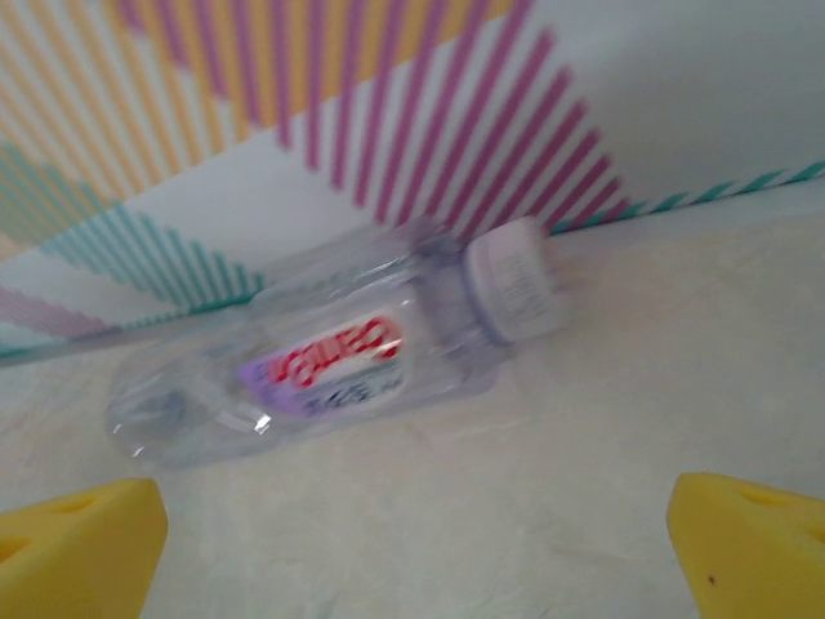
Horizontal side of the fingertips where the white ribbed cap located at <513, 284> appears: right
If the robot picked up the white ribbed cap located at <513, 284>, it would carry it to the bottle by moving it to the left in the frame.
